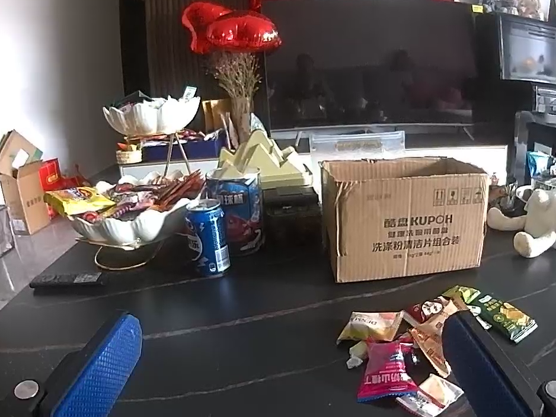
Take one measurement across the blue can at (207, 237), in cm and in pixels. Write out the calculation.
Real size ~ 5.6 cm
Opposite edges: (188, 240), (225, 235)
Size in pixels = sqrt((225 - 188)**2 + (240 - 235)**2) = 37 px
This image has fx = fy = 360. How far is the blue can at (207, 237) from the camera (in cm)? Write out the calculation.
Depth = focal length * real size / size in pixels = 360 * 5.6 / 37 = 54.5 cm
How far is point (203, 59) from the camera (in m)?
1.813
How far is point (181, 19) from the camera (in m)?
1.742
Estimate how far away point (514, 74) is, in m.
1.599
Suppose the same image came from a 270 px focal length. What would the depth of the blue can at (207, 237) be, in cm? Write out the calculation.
Depth = focal length * real size / size in pixels = 270 * 5.6 / 37 = 40.9 cm
